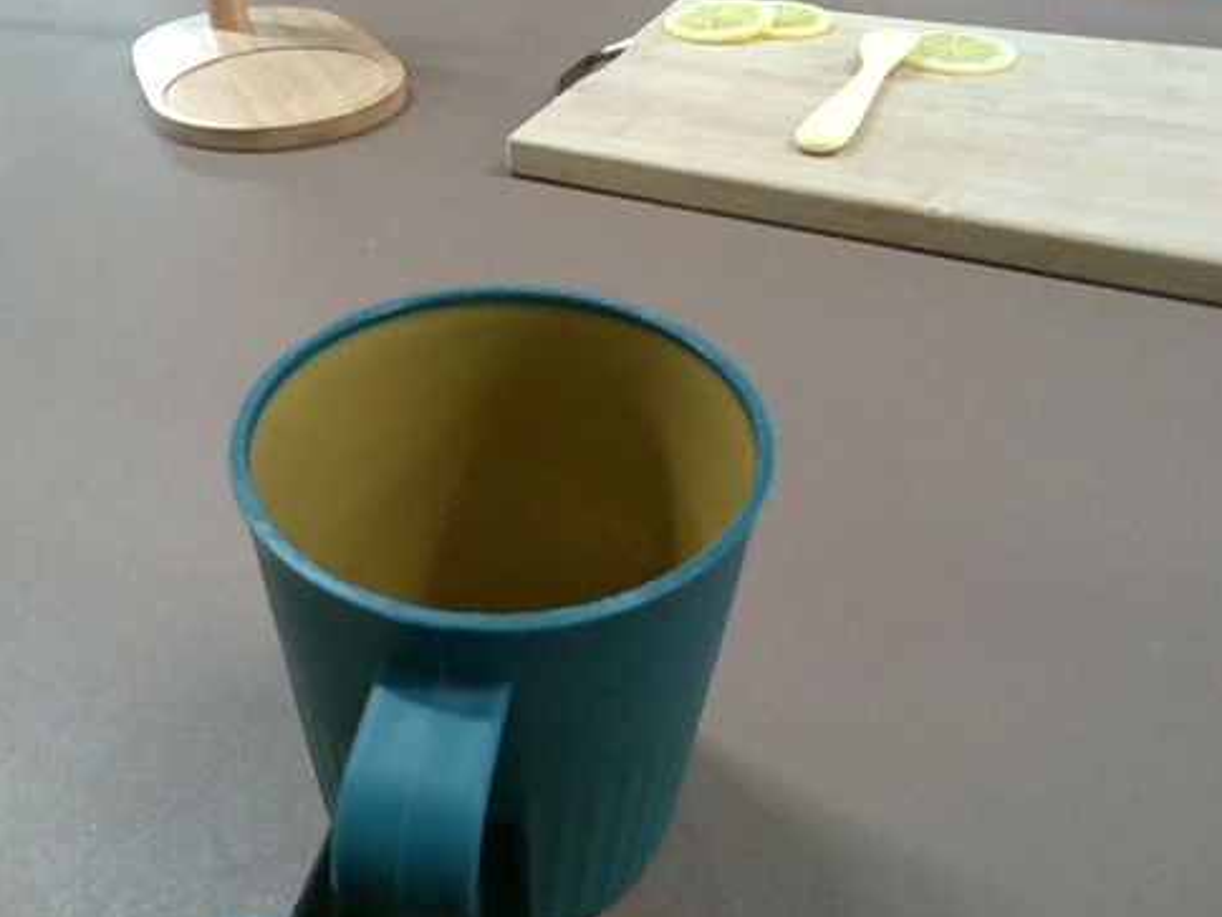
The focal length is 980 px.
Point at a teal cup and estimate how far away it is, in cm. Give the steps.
Position in the image: (498, 488)
Edges: (459, 292), (613, 897)
Size in the image = √((613 - 459)² + (897 - 292)²) = 624 px
Physical size ≈ 11.2 cm
Distance = focal length × physical size / size in the image = 980 × 11.2 / 624 = 17.6 cm
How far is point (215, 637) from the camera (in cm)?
25.0
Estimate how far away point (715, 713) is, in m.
0.226
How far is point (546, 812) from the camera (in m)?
0.150
